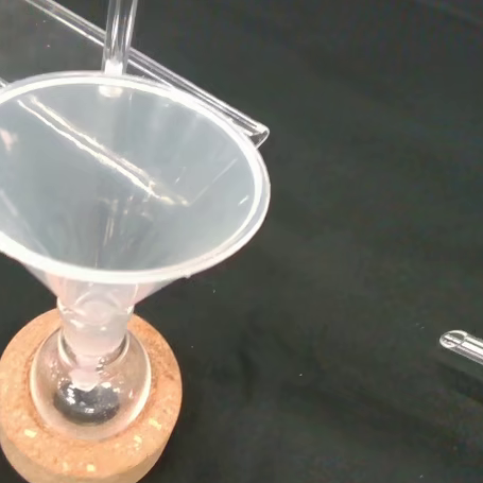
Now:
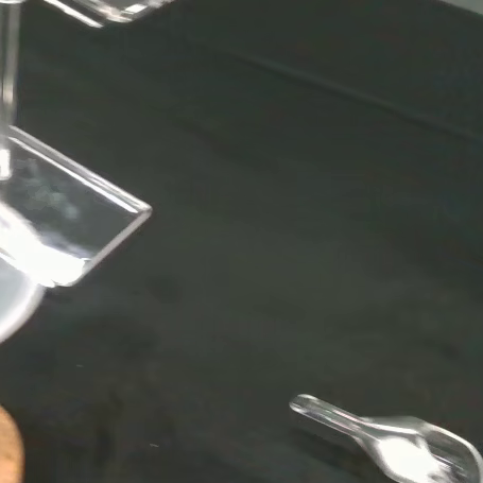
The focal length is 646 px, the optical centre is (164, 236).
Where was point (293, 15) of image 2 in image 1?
out of view
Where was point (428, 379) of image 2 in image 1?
out of view
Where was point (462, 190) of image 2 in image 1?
out of view
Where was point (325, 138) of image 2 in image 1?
[443, 65]
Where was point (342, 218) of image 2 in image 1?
[470, 149]
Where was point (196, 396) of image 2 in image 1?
[338, 328]
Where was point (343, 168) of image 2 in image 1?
[466, 97]
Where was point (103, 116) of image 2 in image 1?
[210, 34]
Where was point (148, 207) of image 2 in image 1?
[265, 129]
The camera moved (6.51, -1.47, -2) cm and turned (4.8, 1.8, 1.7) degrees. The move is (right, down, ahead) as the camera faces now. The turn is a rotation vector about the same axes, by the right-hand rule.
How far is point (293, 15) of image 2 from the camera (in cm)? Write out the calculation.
Match in image 1: out of view, so can't triangulate
Depth ≈ 66.4 cm
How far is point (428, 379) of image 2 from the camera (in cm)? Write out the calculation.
Match in image 1: out of view, so can't triangulate
Depth ≈ 39.9 cm
